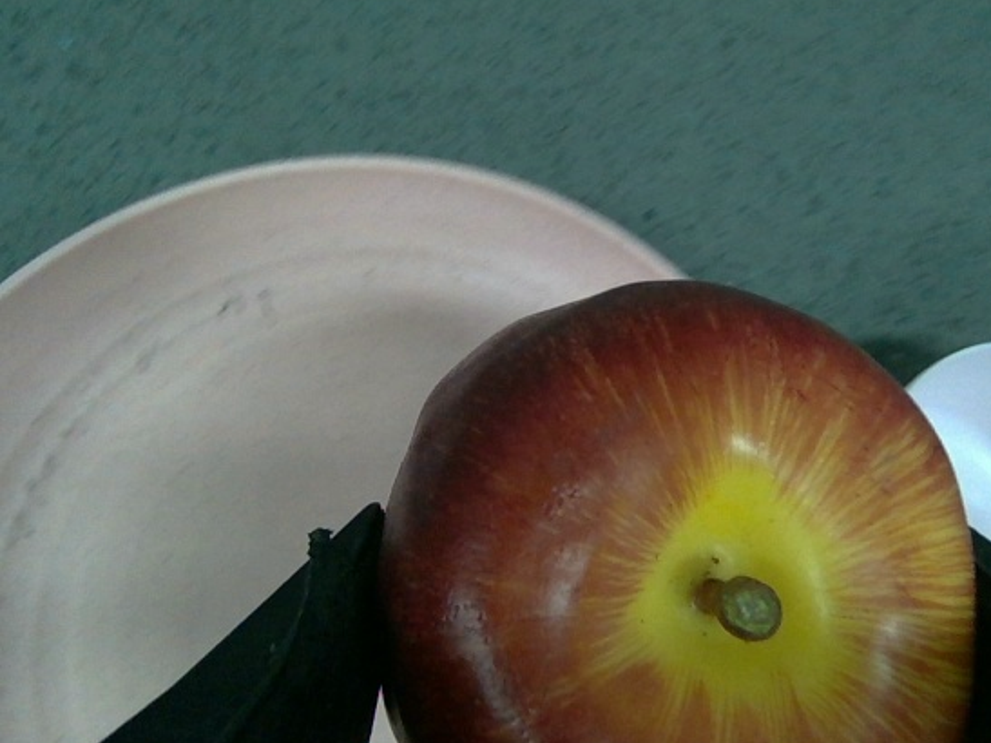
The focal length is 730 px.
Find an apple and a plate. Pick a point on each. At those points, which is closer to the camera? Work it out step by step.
Apple: at (678, 566), depth ≈ 7.3 cm
Plate: at (223, 361), depth ≈ 18.1 cm
Comparison: 7.3 < 18.1
Closer: apple
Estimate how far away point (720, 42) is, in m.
0.266
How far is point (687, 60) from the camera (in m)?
0.259
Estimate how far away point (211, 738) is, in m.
0.060
